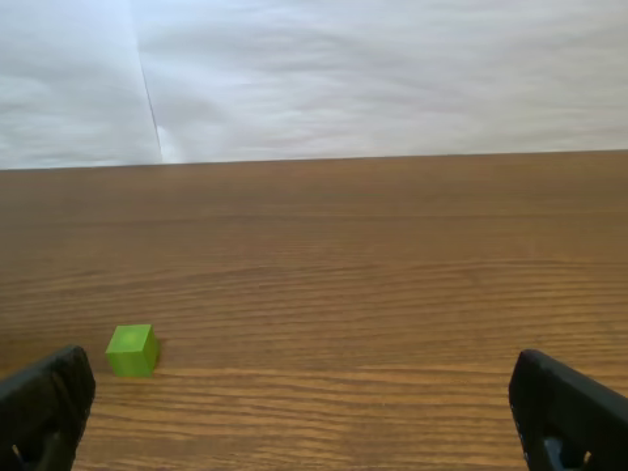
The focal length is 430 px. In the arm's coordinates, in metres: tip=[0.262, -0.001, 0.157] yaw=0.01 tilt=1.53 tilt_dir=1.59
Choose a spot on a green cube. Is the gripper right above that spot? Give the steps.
Green cube: at (134, 346)
Spot straight below the gripper: below the picture
Error right in the picture ≈ -0.129 m
Error up in the picture ≈ 0.153 m
Picture right, in the arm's axes = (cos(yaw), sin(yaw)) = (cos(0.01), sin(0.01)) = (1.000, 0.010)
Picture up, in the arm's axes = (-sin(yaw), cos(yaw)) = (-0.010, 1.000)
Move = error right × picture right + error up × picture up = -0.129 × (1.000, 0.010) + 0.153 × (-0.010, 1.000) = (-0.131, 0.152) m
Goal = tip + move = (0.262, -0.001) + (-0.131, 0.152) = (0.131, 0.151) m
Length of the move = √((-0.131)² + 0.152²) = 0.201 m
Lined up (within 0.02 m)? 0.201 ≥ 0.02, so no
